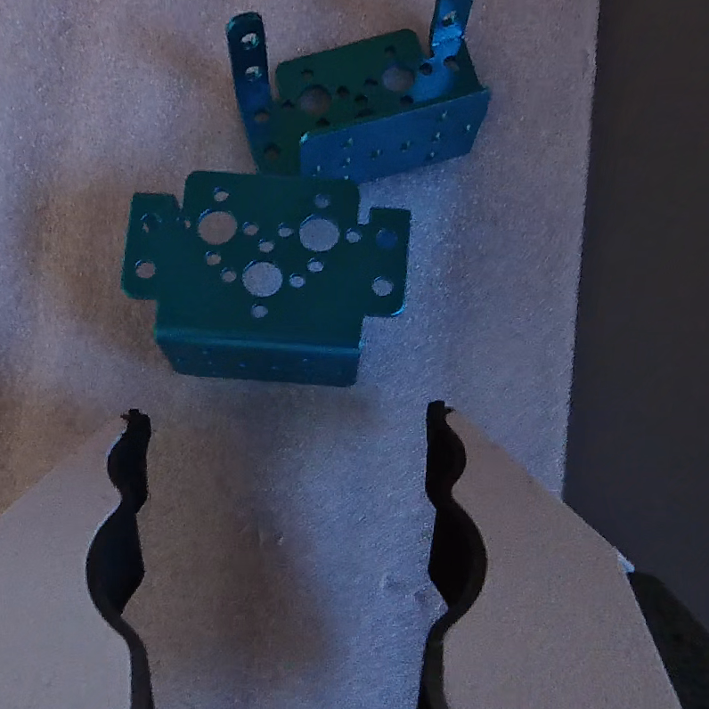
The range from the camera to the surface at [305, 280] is 151 millimetres.
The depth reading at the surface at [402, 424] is 169 millimetres.
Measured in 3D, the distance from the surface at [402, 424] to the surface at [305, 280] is 42 millimetres.
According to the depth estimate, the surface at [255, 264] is 154 millimetres from the camera.
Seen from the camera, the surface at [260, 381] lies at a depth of 168 millimetres.
